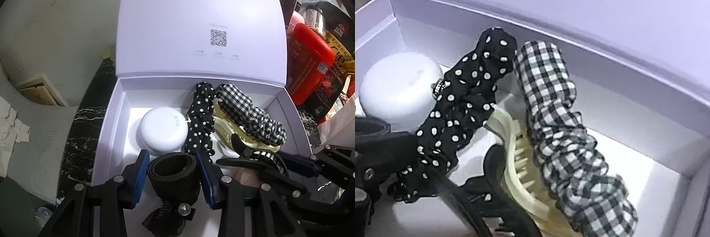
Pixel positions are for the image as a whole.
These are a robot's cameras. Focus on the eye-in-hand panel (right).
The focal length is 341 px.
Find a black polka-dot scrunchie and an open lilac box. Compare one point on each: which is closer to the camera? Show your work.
Black polka-dot scrunchie: at (460, 112), depth ≈ 16.2 cm
Open lilac box: at (704, 206), depth ≈ 13.1 cm
Comparison: 13.1 < 16.2
Answer: open lilac box
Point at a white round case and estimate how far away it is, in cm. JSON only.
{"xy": [400, 87], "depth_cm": 16.6}
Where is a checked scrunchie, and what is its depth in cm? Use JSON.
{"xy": [571, 162], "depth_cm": 12.1}
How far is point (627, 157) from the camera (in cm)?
18.1
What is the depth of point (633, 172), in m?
0.176
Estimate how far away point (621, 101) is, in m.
0.162
